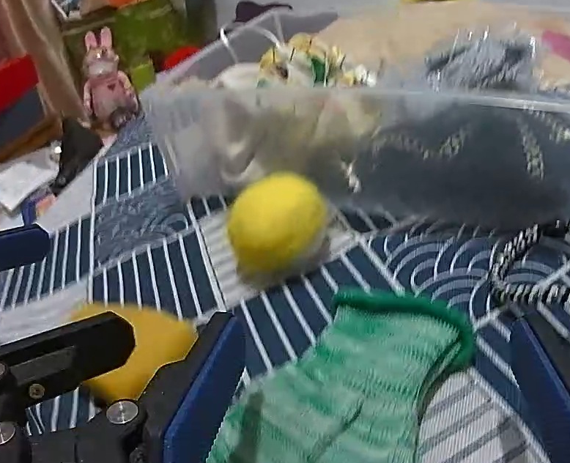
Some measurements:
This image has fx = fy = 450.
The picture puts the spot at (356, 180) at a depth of 9 inches.
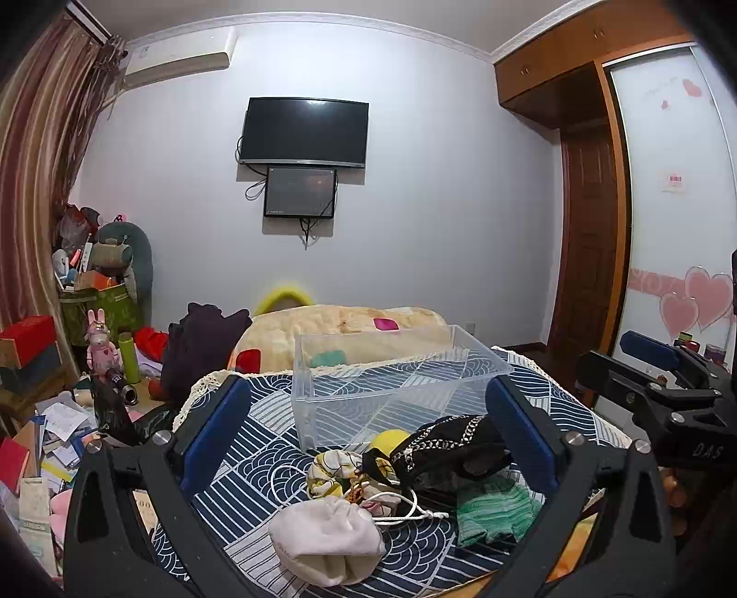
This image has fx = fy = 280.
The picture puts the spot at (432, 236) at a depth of 70 inches.
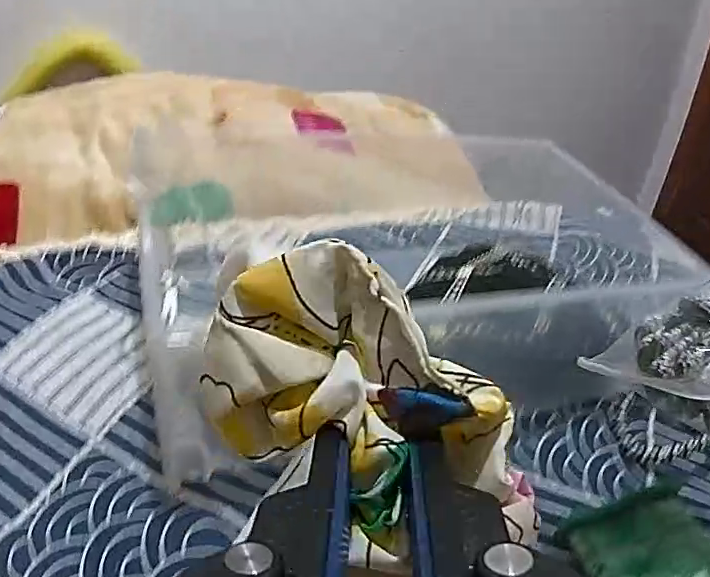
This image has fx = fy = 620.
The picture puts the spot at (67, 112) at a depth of 28 inches.
